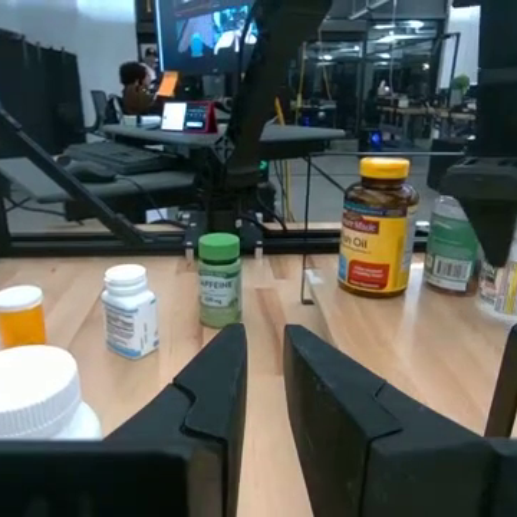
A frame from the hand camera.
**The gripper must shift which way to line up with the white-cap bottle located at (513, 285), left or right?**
right

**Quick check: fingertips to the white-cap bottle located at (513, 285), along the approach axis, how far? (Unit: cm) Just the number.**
27.6

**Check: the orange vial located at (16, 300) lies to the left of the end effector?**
Yes

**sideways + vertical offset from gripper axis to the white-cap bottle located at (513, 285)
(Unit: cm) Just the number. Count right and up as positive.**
24.1, -10.6

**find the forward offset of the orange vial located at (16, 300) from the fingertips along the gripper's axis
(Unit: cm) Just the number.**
29.4

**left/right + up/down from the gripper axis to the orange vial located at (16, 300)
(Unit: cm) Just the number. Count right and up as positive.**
-20.4, -13.1

